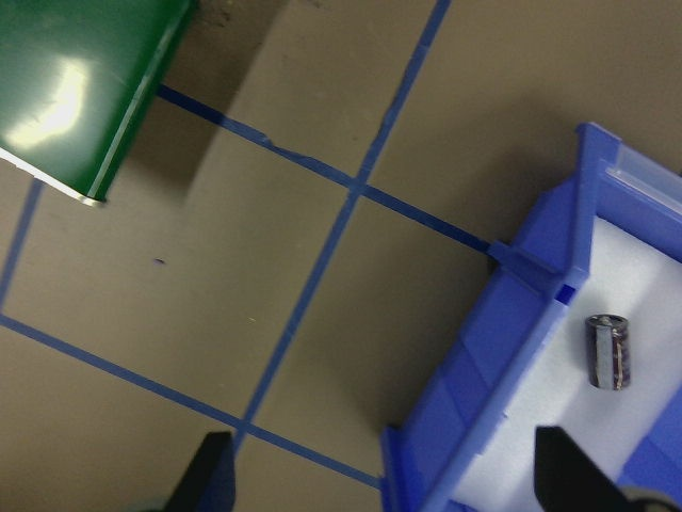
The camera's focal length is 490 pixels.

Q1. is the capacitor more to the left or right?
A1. Right.

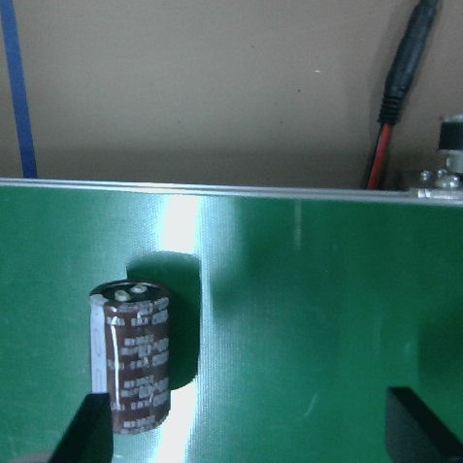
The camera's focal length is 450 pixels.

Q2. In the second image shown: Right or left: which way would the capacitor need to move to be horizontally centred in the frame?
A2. Right.

